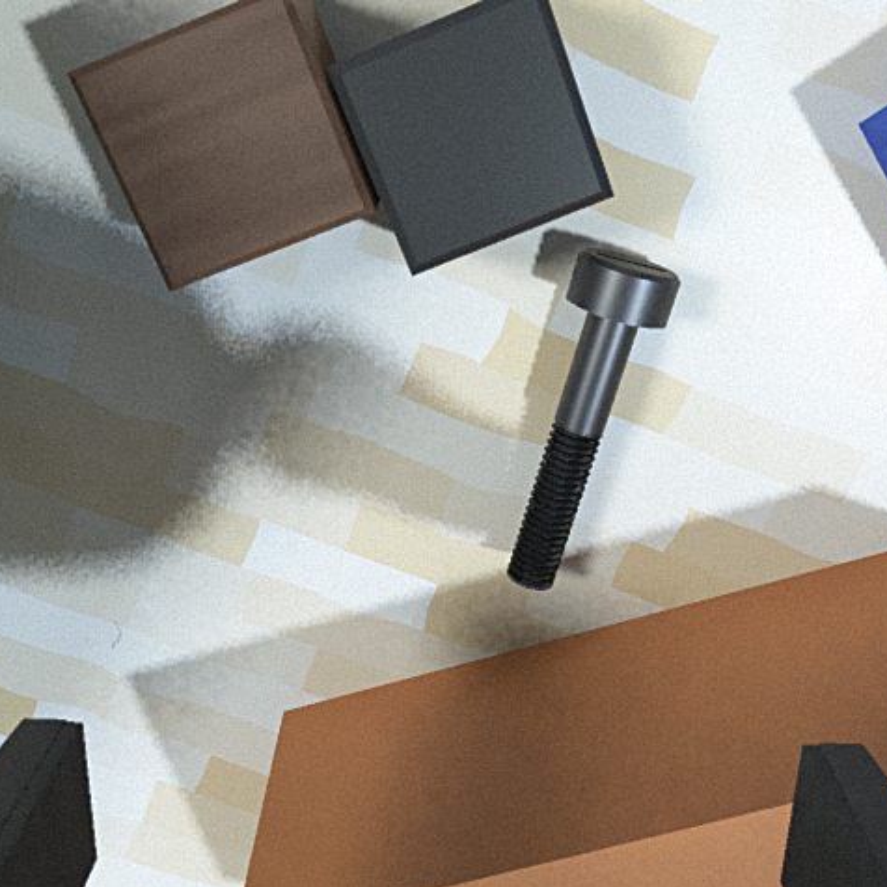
How far across, left or right, is the cube at (228, 136) from the jaws in inches? Format: JSON Positive means right. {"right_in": -1.0}
need to line the fingers up with the block at (669, 744), which way, left or right? Format: JSON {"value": "right"}
At what distance from the camera does point (764, 286) appear in inches? Format: JSON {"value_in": 6.5}
How far is the bolt at (587, 397) laterally from where the fingertips are in inches? Format: JSON Count right as positive. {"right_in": 0.8}
